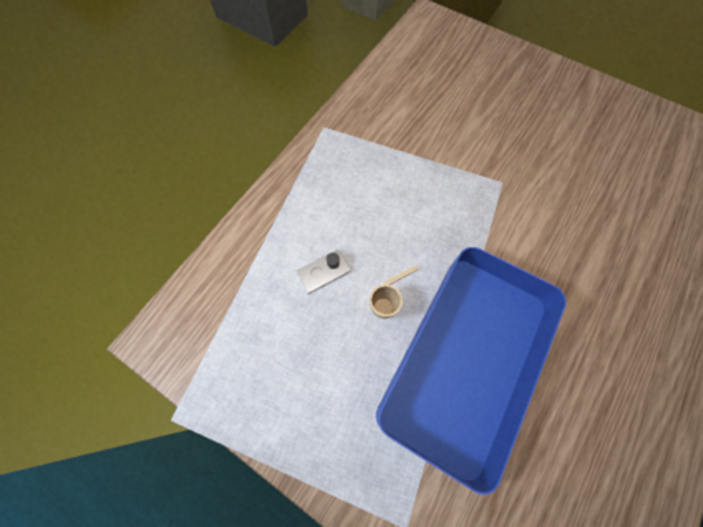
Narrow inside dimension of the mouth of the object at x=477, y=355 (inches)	6.3
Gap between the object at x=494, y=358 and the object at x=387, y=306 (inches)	1.5
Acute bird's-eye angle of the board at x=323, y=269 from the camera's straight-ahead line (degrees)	62
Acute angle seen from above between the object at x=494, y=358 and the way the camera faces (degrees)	31
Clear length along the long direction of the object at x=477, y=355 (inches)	11.6
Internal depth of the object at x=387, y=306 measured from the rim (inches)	1.9
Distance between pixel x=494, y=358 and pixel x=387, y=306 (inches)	7.1
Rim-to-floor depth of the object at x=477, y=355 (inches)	2.2
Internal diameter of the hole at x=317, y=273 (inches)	0.9
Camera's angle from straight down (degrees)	20
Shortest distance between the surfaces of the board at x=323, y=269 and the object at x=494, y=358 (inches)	5.5
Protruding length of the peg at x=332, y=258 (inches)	0.9
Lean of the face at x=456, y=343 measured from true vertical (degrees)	90
